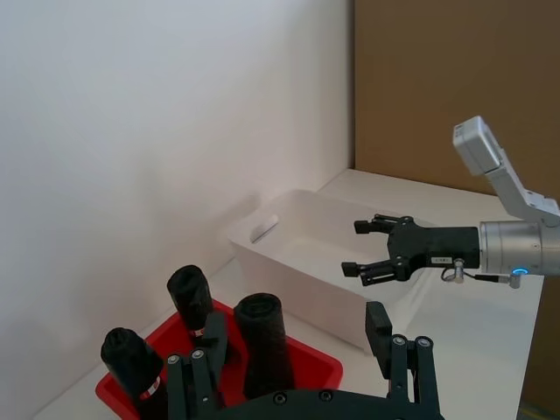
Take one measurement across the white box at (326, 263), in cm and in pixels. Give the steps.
Actual span ≈ 21.6 cm
Endpoints: (300, 317), (355, 204)
Apparent span = sqrt((355 - 300)^2 + (317 - 204)^2) = 126 px
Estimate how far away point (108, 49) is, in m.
0.42
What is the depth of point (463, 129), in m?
0.32
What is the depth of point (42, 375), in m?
0.45
